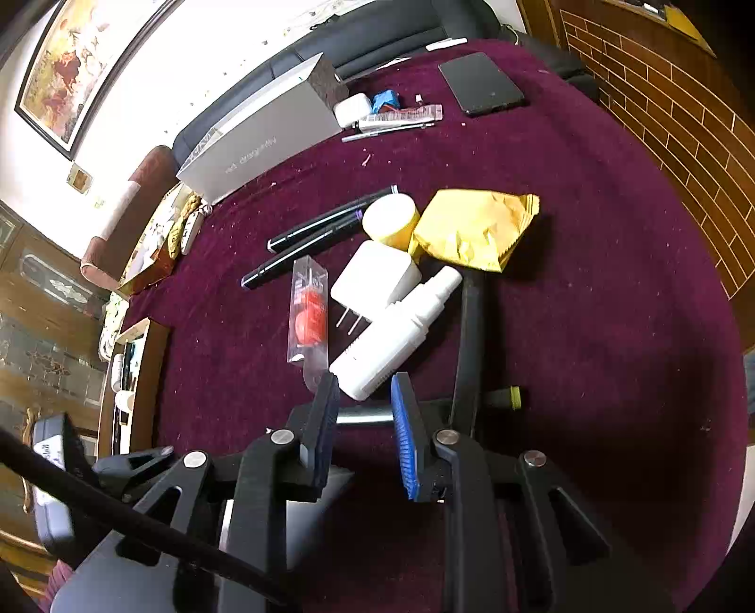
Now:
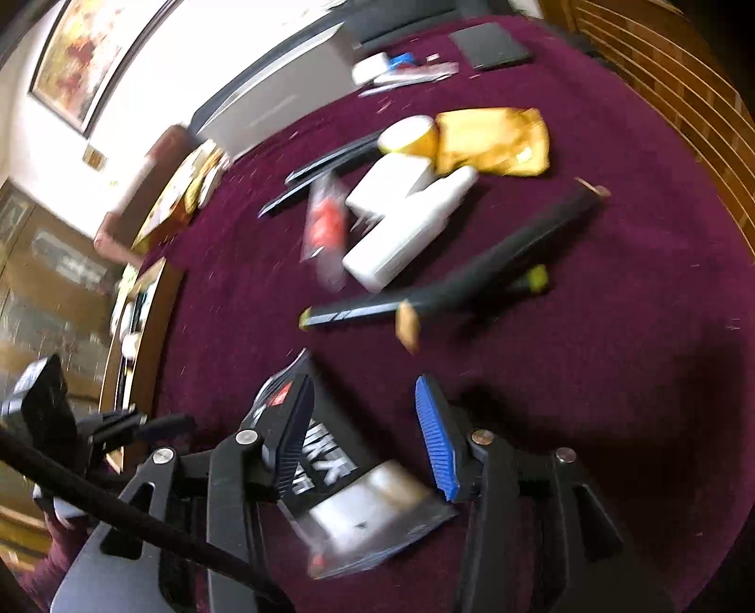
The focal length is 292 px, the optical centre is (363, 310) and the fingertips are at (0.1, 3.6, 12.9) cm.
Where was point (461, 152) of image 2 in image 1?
[446, 242]
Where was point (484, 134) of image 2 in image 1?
[470, 224]
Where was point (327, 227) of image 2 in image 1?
[310, 323]
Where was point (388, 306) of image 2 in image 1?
[372, 422]
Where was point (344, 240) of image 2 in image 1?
[328, 338]
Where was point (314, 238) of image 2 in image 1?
[297, 333]
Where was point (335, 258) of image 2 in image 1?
[320, 353]
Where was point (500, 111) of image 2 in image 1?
[488, 195]
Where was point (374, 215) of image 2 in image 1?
[358, 316]
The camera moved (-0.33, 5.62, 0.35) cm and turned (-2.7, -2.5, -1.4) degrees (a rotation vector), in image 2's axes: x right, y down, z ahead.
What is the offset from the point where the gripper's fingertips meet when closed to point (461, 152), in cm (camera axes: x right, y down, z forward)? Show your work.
Match in image 1: (446, 242)
Lens distortion: too large to triangulate
Estimated depth: about 15.9 cm
Right of the camera: about 6.3 cm
Down from the camera: about -10.1 cm
From the fingertips = (right, down, depth) - fingertips = (6.3, -10.1, 15.9) - (0.1, 3.6, 12.9) = (6.2, -13.7, 3.0) cm
Between the fingers? no
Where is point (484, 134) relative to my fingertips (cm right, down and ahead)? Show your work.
Match in image 1: (470, 224)
Lens distortion: too large to triangulate
Estimated depth: about 15.0 cm
Right of the camera: about 7.8 cm
Down from the camera: about -11.3 cm
From the fingertips = (right, down, depth) - fingertips = (7.8, -11.3, 15.0) - (0.1, 3.6, 12.9) = (7.7, -14.9, 2.1) cm
Between the fingers? no
